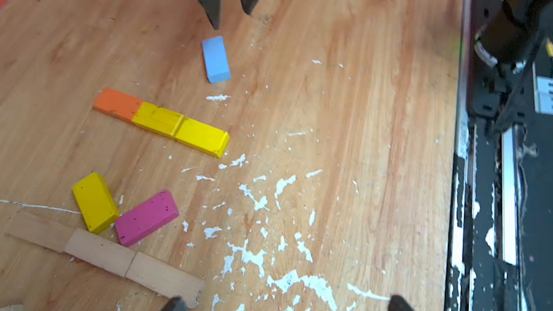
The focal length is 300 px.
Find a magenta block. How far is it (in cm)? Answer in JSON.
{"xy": [156, 212], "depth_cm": 32.2}
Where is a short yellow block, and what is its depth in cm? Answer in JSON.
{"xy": [153, 118], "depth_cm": 37.2}
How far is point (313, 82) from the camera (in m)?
0.396
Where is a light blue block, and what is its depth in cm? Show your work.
Location: (213, 45)
Opposite edges: (210, 38), (220, 82)
Size in the image = sqrt((220 - 210)^2 + (82 - 38)^2) = 45 px
True size ≈ 6.2 cm
Depth = focal length * true size / size in the image = 300 * 6.2 / 45 = 41.3 cm
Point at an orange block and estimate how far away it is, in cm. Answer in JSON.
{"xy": [114, 103], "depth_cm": 38.7}
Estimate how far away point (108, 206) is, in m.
0.330
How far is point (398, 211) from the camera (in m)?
0.322
